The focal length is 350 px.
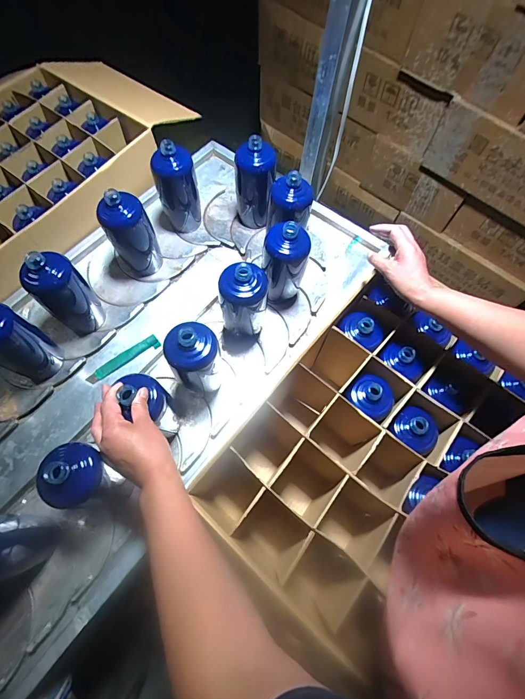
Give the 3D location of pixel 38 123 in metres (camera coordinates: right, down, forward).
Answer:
(-0.493, -0.498, 0.766)

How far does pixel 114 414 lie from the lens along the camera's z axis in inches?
16.41

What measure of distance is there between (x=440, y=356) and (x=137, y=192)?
766mm

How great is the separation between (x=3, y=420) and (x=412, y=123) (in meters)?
1.32

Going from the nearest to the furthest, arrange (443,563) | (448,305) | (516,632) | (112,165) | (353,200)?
(516,632) < (443,563) < (448,305) < (112,165) < (353,200)

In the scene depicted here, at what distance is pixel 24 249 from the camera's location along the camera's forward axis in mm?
657

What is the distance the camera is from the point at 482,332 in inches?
17.85

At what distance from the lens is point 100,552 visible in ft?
1.77

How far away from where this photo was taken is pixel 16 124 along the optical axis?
0.75m

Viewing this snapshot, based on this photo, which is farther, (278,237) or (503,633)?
(278,237)

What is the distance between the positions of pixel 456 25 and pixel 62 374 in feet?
3.85

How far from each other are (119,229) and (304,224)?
0.41 meters

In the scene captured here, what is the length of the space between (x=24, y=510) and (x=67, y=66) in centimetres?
98.6

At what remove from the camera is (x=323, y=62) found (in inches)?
22.29

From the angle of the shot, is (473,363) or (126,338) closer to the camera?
(473,363)

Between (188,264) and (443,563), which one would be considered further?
(188,264)

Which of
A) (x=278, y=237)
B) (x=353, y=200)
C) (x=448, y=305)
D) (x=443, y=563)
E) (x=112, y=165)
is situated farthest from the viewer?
(x=353, y=200)

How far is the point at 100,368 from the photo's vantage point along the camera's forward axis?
0.64 metres

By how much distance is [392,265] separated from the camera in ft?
1.71

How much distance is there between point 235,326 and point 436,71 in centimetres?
93.5

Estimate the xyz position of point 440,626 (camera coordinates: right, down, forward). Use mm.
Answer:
(104, 162, 203)

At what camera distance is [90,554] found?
0.54 m

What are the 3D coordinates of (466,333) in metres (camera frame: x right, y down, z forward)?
(0.274, -0.022, 0.467)
